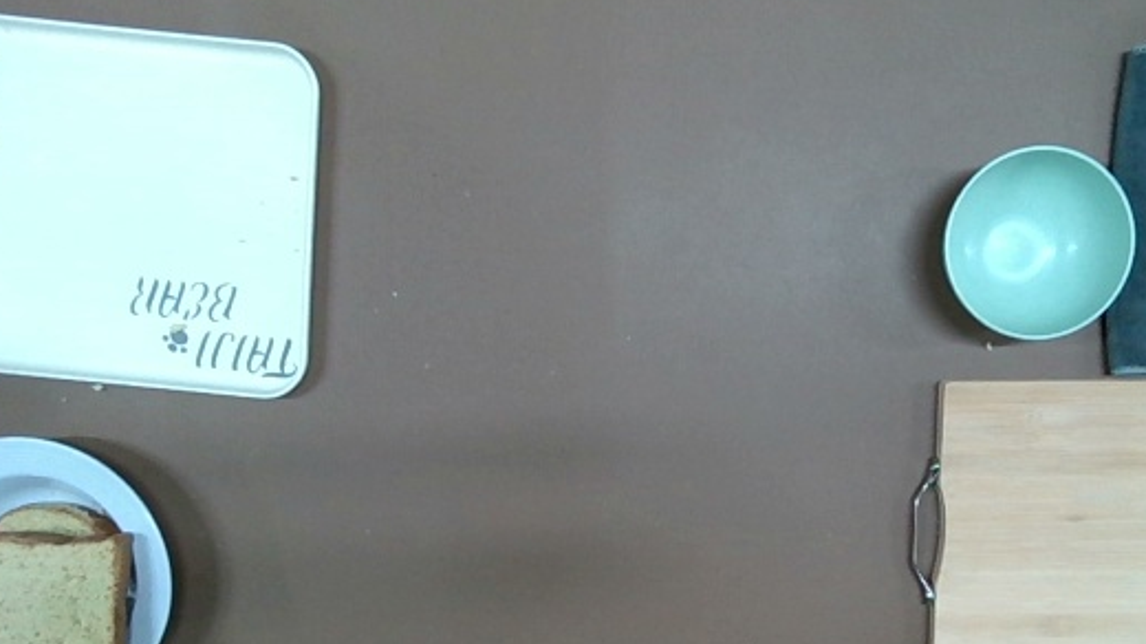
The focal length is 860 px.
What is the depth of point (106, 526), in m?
0.656
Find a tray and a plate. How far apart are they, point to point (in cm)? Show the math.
Tray: at (139, 159), depth ≈ 64.4 cm
Plate: at (14, 473), depth ≈ 64.8 cm
Offset in the image plane ≈ 25.9 cm
Depth offset = 64.8 − 64.4 = 0.4 cm
Total distance = √(offset in the image plane² + depth offset²) = √(25.9² + 0.4²) = 25.9 cm
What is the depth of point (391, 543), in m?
0.680
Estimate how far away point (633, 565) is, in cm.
67.8
